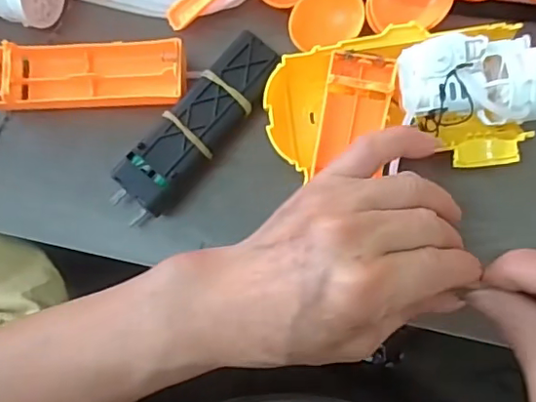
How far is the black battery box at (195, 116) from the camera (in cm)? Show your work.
Edge pixels: (278, 55), (131, 225)
Physical span ≈ 12.1 cm
Span in the image = √((278 - 131)² + (225 - 55)²) = 225 px
Focal length ≈ 560 px
Distance from the camera = focal length × physical span / span in the image = 560 × 12.1 / 225 = 30.1 cm
